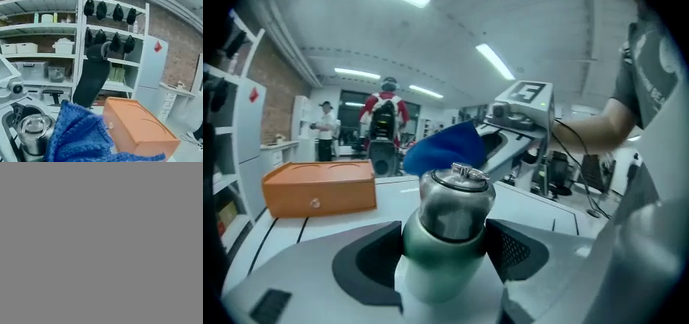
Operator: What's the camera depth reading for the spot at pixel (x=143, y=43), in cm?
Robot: 178.0
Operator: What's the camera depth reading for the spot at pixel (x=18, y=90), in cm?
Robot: 14.6
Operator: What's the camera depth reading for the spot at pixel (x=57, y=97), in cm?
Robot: 114.9
